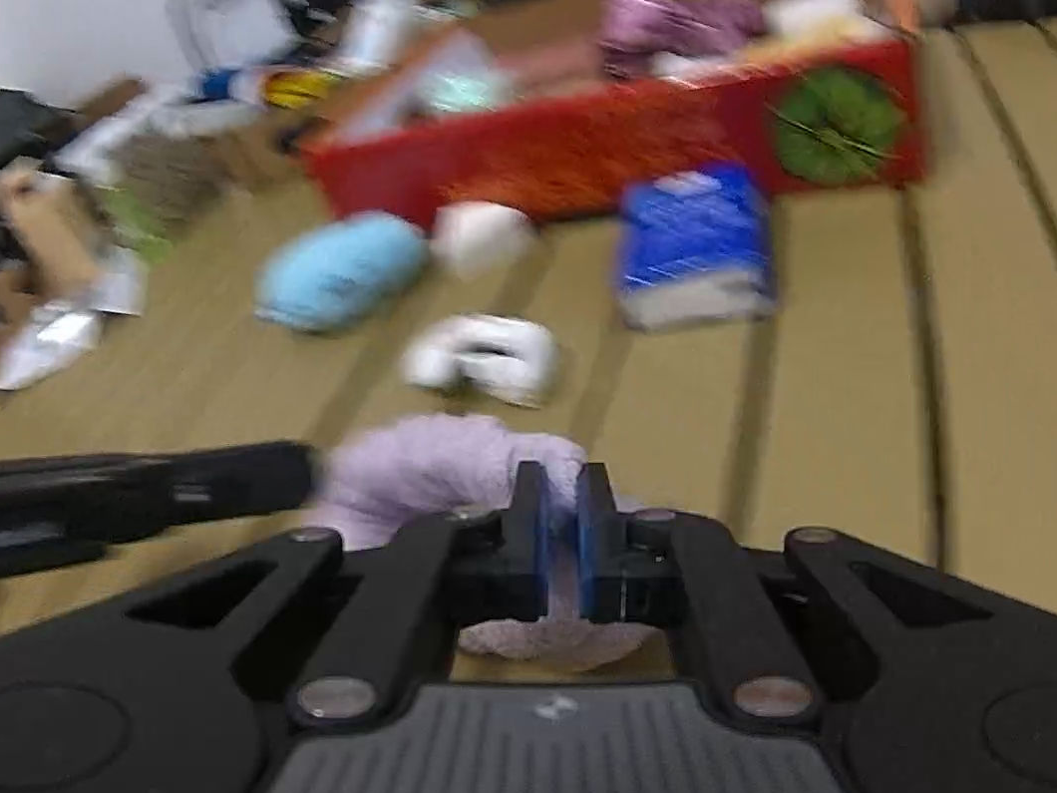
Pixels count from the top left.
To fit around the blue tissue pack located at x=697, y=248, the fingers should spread 58mm.
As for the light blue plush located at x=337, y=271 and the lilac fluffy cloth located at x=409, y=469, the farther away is the light blue plush.
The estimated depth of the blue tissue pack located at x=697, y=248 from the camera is 273mm.
